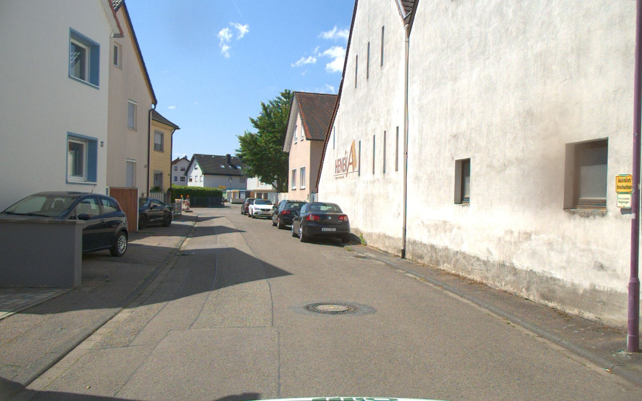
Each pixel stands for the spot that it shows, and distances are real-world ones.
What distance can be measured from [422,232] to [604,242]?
21.3 ft

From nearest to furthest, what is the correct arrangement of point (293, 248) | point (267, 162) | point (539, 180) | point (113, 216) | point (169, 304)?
point (169, 304) → point (539, 180) → point (113, 216) → point (293, 248) → point (267, 162)

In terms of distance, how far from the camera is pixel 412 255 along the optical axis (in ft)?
46.6

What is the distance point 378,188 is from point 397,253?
276cm

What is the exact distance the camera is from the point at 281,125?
4991 centimetres

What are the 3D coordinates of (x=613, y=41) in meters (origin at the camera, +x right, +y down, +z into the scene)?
(3.73, -1.92, 7.00)

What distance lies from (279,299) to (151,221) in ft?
59.7

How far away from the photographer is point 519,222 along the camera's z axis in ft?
29.9

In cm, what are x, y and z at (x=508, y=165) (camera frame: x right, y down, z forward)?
(320, -53, 949)

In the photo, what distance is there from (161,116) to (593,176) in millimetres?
39294

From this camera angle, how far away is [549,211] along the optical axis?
27.2 feet

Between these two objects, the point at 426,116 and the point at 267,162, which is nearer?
the point at 426,116

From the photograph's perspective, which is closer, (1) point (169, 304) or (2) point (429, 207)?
(1) point (169, 304)

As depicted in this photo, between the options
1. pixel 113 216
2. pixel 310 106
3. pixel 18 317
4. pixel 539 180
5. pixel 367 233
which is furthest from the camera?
pixel 310 106

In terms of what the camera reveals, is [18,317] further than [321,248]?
No

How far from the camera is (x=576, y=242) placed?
300 inches

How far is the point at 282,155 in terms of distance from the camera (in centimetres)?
4930

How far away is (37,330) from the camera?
619 centimetres

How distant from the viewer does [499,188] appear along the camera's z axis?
32.1 ft

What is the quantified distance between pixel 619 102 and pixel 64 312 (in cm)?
764

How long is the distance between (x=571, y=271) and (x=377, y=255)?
7.94 m

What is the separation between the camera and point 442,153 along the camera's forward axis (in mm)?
12302

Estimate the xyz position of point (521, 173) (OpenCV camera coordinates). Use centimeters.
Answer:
(327, -38, 904)
